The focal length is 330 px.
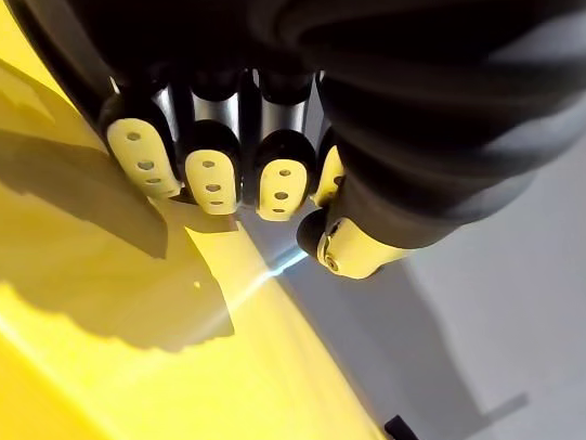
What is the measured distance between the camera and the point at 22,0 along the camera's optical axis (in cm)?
6.6

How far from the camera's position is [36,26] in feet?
0.233

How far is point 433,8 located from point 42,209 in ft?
0.240

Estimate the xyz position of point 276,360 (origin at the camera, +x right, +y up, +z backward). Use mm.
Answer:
(-9, -72, -165)

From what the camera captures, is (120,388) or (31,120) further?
(31,120)

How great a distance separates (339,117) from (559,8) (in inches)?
1.35

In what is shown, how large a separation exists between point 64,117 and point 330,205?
8.9 centimetres

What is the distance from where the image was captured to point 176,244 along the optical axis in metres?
0.130

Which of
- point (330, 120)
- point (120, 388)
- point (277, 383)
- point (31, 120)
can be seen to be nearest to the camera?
point (120, 388)

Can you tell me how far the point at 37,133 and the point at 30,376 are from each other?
3.01 inches

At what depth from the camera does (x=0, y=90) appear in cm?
8.6

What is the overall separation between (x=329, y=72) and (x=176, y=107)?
0.050 metres

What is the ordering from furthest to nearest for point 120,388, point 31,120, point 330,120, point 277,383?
1. point 277,383
2. point 31,120
3. point 330,120
4. point 120,388

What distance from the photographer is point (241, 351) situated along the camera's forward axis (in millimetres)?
132

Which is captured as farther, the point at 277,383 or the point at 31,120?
the point at 277,383

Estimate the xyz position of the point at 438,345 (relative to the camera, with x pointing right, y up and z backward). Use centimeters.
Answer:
(41.5, -36.1, -94.3)

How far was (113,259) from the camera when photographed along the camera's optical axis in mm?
65

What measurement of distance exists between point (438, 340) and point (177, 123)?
3.370 ft

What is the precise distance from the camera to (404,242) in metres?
0.077

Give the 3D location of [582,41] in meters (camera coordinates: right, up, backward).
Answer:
(0.038, 0.023, -0.043)

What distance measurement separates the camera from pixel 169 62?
0.074m

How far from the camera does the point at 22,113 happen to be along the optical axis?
8.8 centimetres
